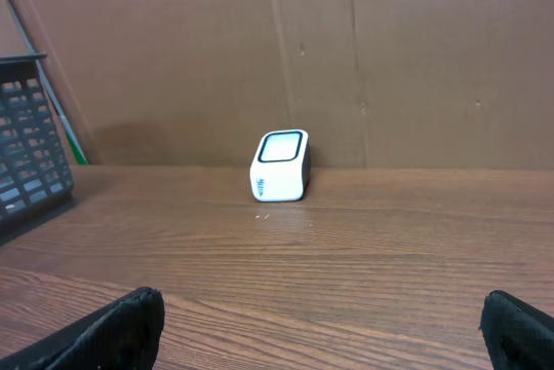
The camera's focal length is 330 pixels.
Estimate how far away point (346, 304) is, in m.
0.340
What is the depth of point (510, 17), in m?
0.474
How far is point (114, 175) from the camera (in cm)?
81.3
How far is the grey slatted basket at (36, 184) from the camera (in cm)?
56.6
